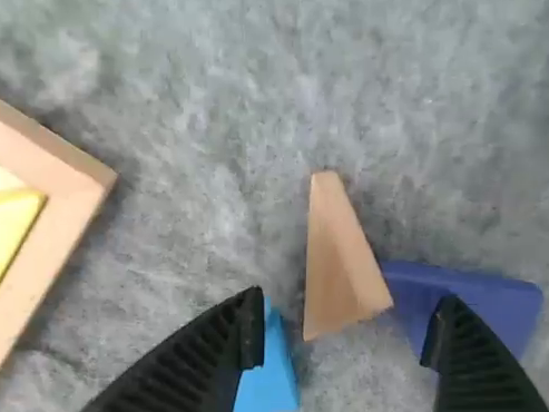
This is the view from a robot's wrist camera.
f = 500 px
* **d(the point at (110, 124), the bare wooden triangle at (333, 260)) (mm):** 61
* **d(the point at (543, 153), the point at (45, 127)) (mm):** 118
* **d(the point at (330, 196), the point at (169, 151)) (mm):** 39
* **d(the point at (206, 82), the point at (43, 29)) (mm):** 36
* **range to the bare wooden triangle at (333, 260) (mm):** 118
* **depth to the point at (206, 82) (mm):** 115
